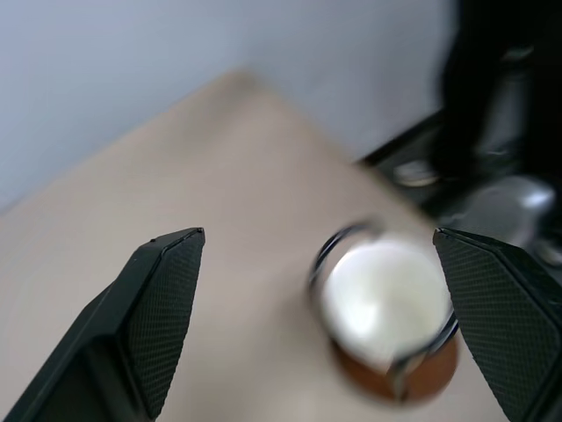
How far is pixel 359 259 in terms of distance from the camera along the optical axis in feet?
0.787

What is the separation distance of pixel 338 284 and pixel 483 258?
16.1cm

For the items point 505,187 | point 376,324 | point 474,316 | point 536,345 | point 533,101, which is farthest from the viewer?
point 533,101

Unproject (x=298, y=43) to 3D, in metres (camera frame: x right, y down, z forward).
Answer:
(0.041, -0.392, 0.800)

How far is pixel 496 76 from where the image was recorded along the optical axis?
2.860ft

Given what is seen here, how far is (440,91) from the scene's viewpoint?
37.63 inches

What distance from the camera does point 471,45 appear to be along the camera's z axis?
858 millimetres

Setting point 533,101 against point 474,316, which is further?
point 533,101

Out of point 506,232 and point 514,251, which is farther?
point 506,232

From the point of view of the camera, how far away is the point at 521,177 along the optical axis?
401 mm

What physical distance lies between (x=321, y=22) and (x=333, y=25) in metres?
0.035

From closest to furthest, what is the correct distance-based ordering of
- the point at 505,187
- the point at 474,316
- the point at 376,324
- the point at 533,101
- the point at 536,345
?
the point at 536,345
the point at 474,316
the point at 376,324
the point at 505,187
the point at 533,101

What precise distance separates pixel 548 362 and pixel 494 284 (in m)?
0.018

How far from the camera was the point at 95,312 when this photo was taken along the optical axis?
0.062 m

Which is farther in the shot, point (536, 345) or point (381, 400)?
point (381, 400)

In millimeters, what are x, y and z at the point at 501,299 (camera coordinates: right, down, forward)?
(46, 18, 72)

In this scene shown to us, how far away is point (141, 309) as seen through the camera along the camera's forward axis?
6.3 cm

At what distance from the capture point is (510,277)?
0.069 m

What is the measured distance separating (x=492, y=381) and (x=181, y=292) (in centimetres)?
7.3

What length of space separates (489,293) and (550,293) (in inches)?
0.53

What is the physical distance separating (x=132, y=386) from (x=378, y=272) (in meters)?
0.200

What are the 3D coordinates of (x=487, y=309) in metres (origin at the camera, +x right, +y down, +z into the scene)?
(0.047, 0.022, 0.077)

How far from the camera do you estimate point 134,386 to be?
6.2 centimetres
